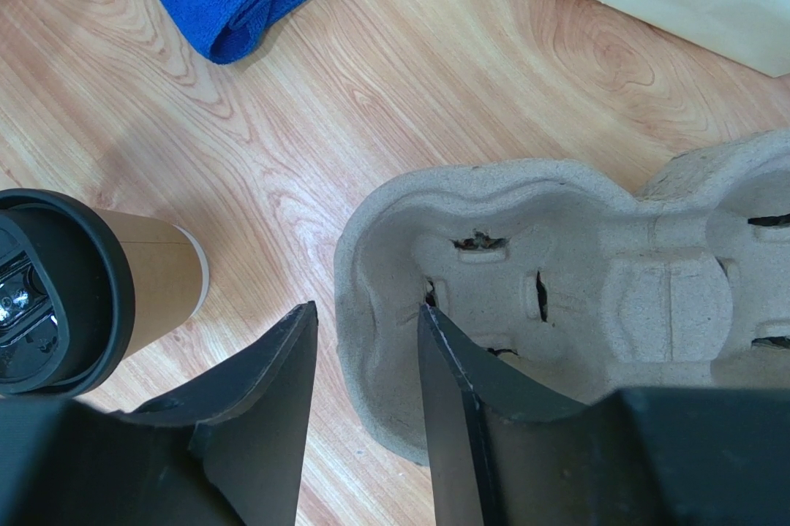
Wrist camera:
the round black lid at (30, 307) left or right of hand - Left.
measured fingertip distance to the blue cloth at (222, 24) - 16.8 centimeters.
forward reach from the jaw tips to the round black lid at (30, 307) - 1.8 centimeters.
